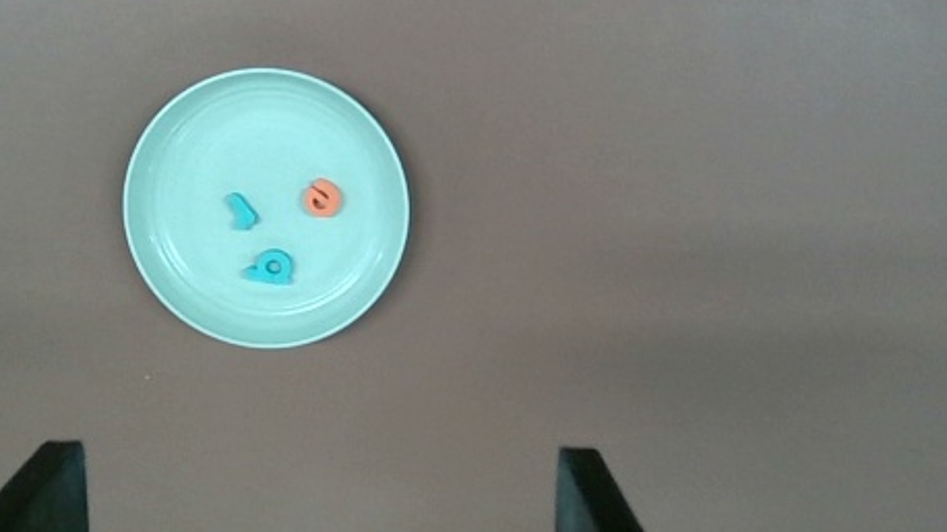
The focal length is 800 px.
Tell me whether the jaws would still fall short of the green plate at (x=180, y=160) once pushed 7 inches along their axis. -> Yes.
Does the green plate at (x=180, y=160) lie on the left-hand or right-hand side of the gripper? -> Should be left.
